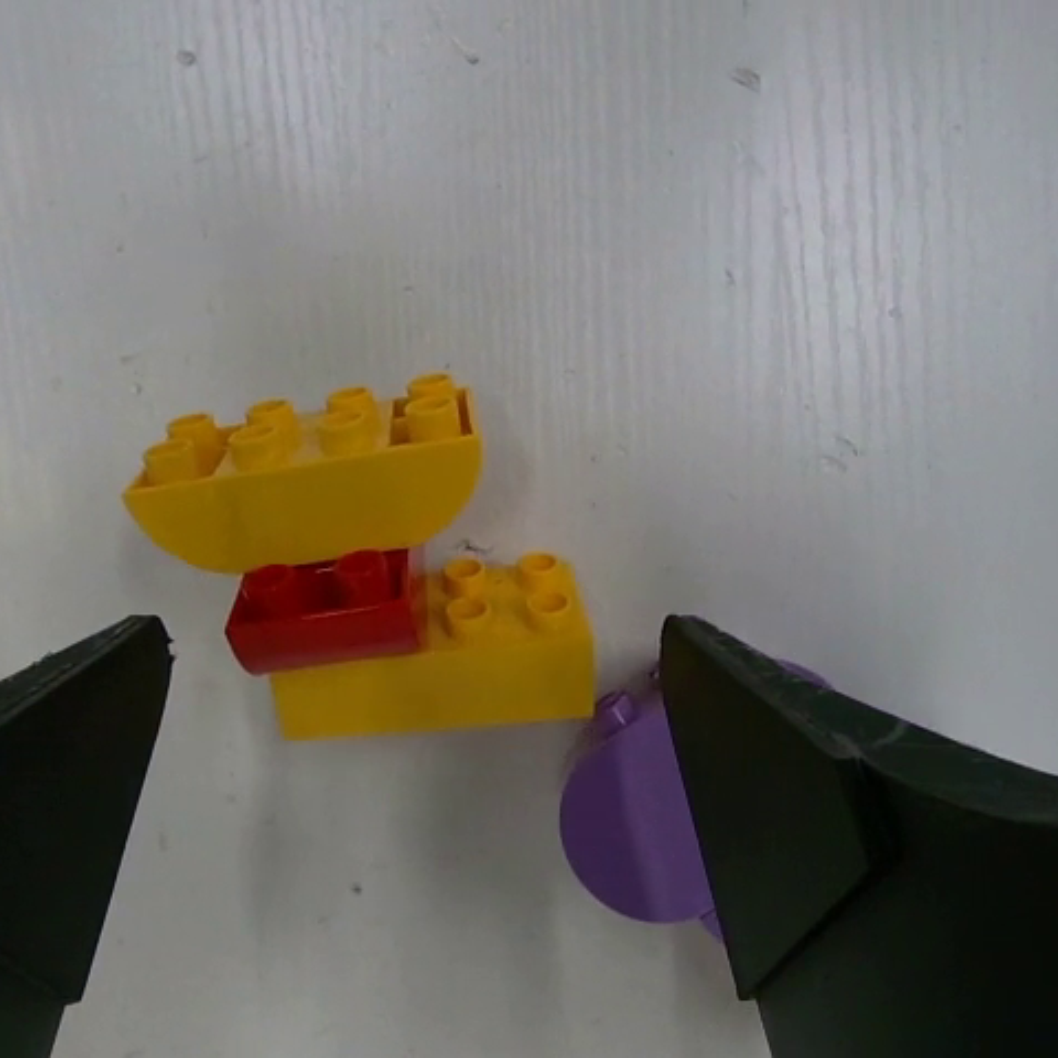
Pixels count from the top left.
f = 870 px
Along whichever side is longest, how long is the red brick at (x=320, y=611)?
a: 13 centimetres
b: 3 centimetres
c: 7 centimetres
b

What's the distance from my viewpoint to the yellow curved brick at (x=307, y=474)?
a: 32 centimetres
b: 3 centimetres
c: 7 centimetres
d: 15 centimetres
d

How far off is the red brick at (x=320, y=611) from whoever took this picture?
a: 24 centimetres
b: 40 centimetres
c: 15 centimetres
c

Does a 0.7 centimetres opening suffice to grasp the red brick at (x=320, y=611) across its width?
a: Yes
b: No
b

